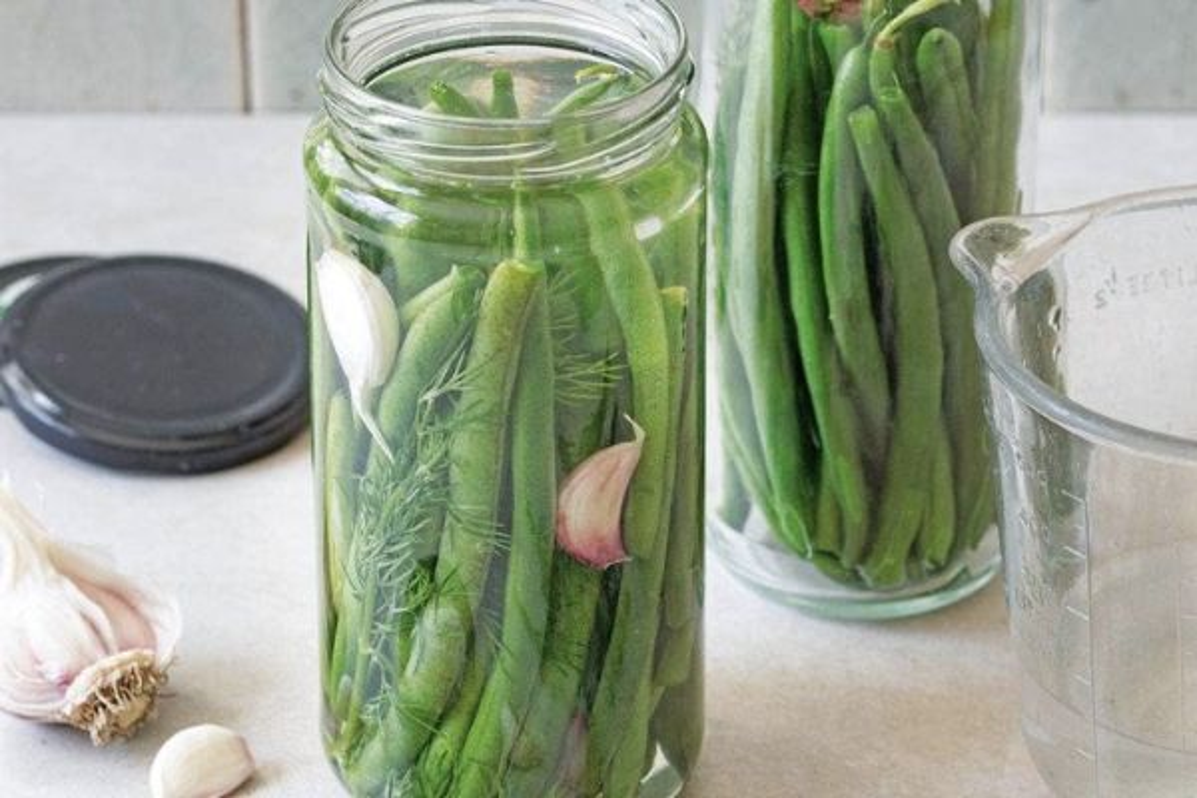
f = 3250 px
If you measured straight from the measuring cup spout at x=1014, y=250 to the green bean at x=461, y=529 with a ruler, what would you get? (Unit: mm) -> I'd say 137 mm.
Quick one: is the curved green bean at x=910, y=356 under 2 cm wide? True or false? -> true
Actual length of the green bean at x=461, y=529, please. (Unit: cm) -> Roughly 11 cm.
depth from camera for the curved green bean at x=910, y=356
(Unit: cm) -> Approximately 74 cm.
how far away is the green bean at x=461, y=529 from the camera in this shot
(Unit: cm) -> Around 65 cm.
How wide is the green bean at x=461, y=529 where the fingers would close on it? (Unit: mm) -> About 10 mm, judging by the image.
